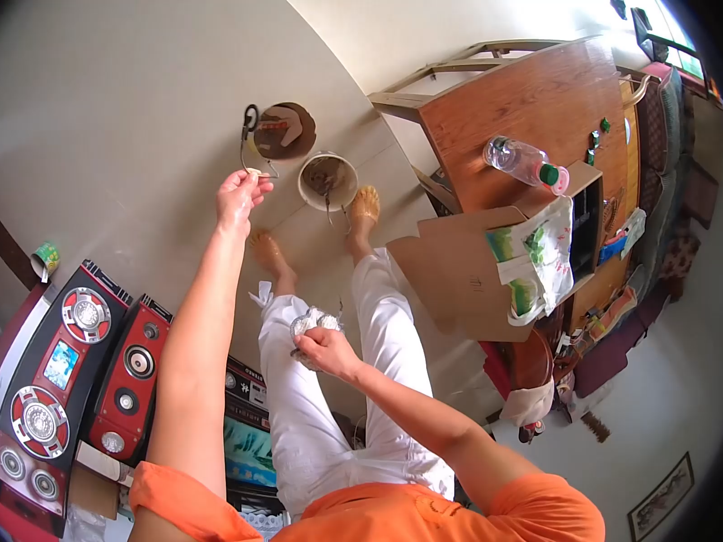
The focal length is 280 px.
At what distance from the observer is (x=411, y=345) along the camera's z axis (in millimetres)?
549

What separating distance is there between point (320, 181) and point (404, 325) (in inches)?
18.17

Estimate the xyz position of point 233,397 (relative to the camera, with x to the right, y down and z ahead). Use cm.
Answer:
(-52.9, 53.8, 99.6)

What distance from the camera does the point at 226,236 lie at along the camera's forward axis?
0.331 metres

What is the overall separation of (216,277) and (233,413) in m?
0.928

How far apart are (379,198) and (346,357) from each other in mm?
561

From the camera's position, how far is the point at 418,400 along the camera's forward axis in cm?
36.9

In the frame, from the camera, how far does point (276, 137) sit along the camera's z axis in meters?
0.617

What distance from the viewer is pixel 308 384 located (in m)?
0.541

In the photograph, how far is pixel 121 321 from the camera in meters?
0.696

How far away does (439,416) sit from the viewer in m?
0.347

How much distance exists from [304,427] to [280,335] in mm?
213

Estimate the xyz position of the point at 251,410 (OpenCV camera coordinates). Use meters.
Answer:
(-0.458, 0.605, 1.015)

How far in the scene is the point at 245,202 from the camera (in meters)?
0.359

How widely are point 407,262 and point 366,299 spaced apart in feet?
0.453

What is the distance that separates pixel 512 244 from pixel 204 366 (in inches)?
22.06

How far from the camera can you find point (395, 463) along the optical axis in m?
0.415

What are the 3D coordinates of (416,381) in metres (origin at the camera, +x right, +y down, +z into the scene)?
(0.114, 0.224, 0.528)
